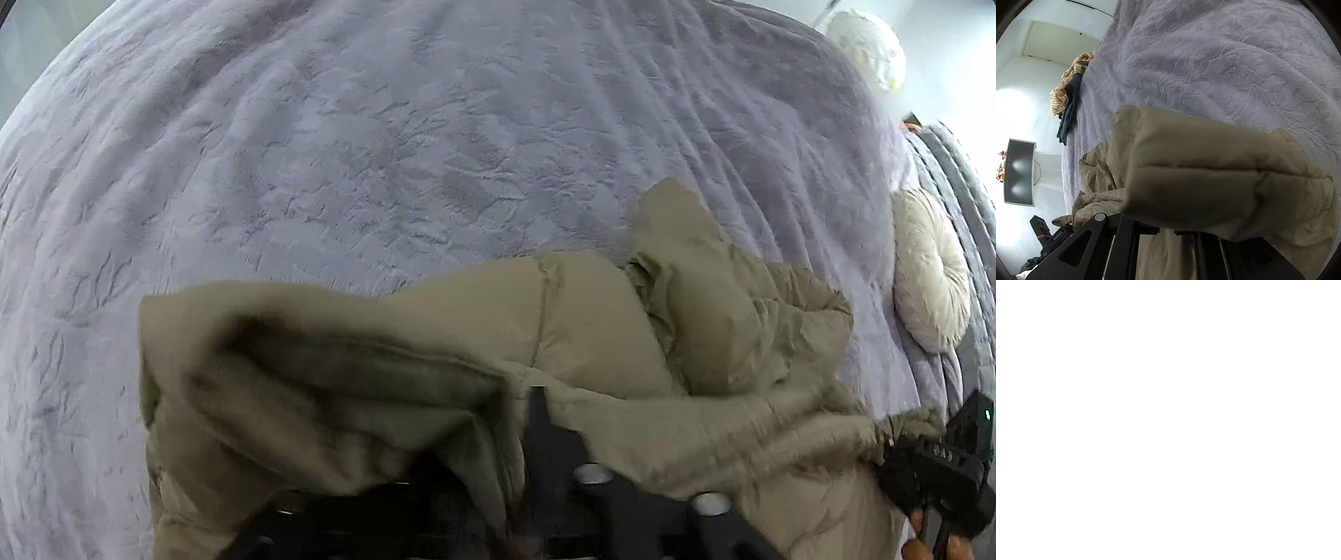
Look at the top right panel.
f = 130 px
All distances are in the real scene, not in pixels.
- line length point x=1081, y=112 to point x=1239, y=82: 25 in.
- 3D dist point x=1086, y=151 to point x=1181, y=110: 15 in.
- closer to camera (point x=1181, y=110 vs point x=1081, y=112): Point x=1181, y=110.
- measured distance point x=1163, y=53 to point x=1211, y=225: 11 in.
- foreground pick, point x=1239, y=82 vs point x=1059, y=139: Point x=1239, y=82.
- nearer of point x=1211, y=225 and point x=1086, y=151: Point x=1211, y=225.
